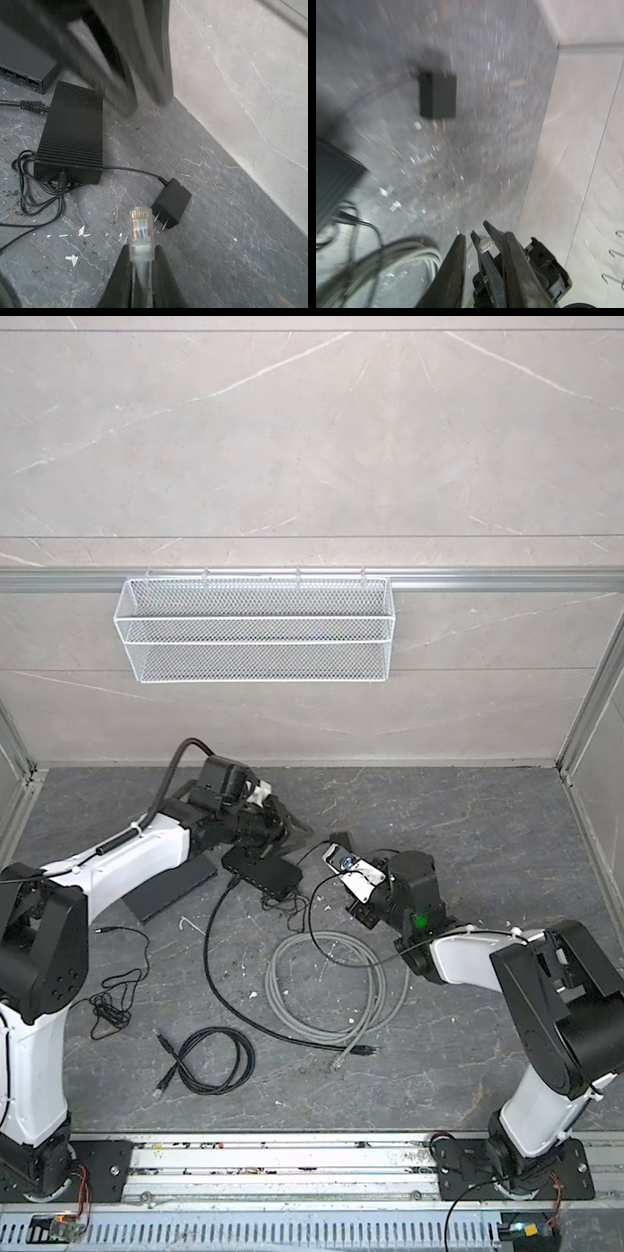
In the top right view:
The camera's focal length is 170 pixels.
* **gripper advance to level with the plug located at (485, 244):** 4.7 centimeters
